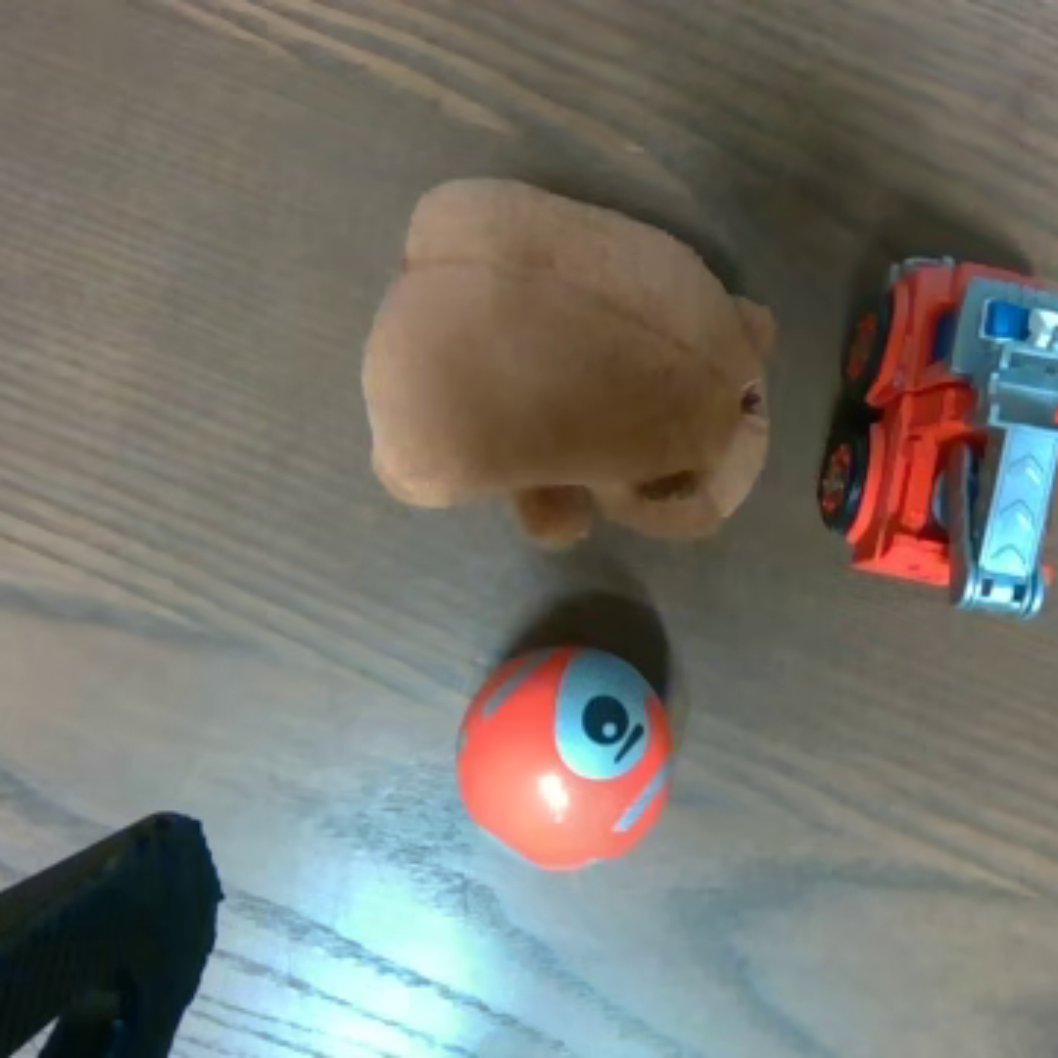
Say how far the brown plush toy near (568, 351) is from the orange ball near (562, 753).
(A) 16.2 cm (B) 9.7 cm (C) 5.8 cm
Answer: (B)
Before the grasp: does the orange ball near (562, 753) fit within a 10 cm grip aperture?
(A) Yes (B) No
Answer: (A)
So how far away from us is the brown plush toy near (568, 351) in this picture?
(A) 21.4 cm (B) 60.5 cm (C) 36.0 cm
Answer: (A)
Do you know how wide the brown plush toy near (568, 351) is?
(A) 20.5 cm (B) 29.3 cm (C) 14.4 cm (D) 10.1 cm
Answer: (D)
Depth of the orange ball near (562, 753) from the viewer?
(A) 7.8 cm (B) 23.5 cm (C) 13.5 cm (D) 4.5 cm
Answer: (B)
